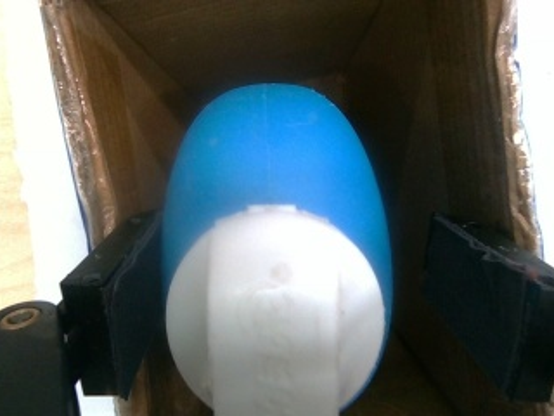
**Tell me the distance from the camera to the point at (146,63). Use centimetres. No need to be exact.**
The point at (146,63) sits 13 cm from the camera.

**Estimate how far the point at (445,283) lies from the point at (146,63) in the physical scene. Use centimetres. No need to be exact.**
Measured point to point, the point at (146,63) and the point at (445,283) are 12 cm apart.

**Say the depth of the point at (445,283). Use centimetres. No need to be exact.**
Measured from the camera, the point at (445,283) is 9 cm away.

**How far away from the viewer does the point at (506,167) sit in centimetres? No need to be exact.**
The distance from the camera to the point at (506,167) is 9 cm.

**Depth reading at the point at (49,186) in centimetres? No need to be exact.**
The camera sees the point at (49,186) at a depth of 25 cm.

**how much further back is the point at (541,33) compared to the point at (186,45)
Use centimetres. No need to be exact.**
With the point at (186,45) set to zero depth, the point at (541,33) sits at 10 cm.

**Tell me the distance from the camera to the point at (541,82). Use centimetres. No need to be exact.**
In camera coordinates, the point at (541,82) has a depth of 25 cm.

